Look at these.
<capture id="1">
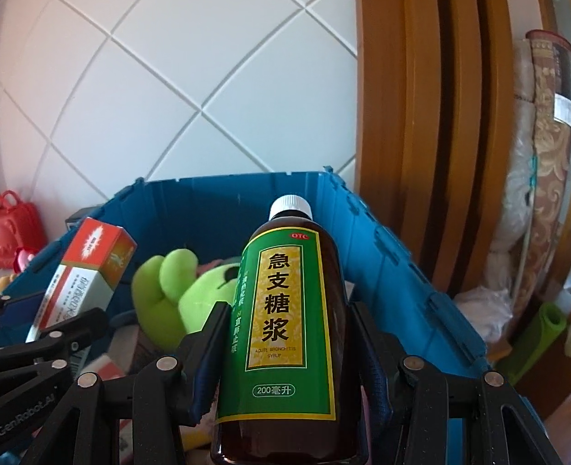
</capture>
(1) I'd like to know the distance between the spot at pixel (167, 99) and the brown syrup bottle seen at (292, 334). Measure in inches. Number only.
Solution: 31.0
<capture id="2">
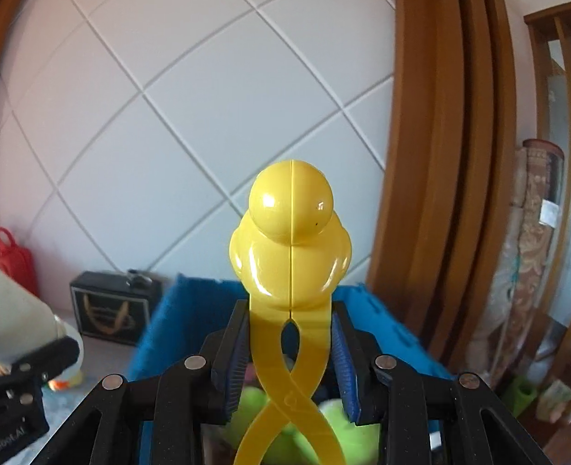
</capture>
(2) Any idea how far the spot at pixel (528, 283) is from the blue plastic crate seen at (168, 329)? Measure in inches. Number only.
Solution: 45.9
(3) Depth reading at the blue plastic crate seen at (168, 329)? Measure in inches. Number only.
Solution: 14.7
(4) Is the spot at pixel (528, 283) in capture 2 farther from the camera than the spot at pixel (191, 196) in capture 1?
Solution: Yes.
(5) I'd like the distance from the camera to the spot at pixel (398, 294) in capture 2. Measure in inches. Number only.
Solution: 30.8
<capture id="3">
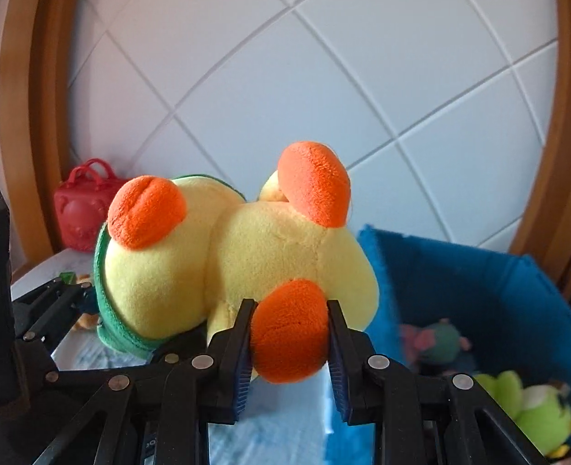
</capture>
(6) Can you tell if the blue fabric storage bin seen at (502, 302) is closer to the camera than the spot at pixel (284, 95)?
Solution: Yes.
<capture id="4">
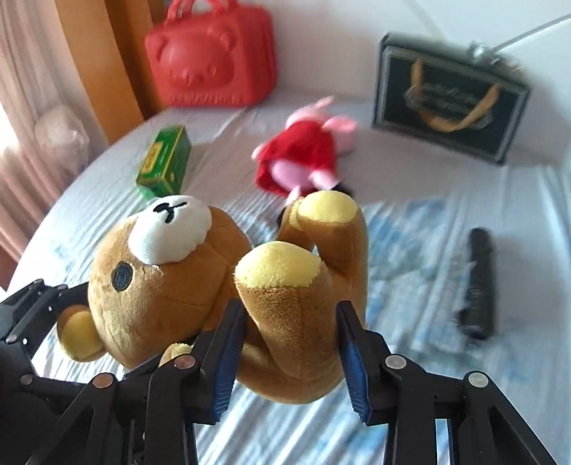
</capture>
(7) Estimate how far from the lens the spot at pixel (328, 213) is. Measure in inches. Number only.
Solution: 5.0
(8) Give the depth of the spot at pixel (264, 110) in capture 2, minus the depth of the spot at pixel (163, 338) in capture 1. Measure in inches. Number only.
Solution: 18.1
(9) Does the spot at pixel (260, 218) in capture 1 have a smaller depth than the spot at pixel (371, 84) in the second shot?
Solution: Yes.
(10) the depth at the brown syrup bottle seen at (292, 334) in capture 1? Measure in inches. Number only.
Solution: 3.5
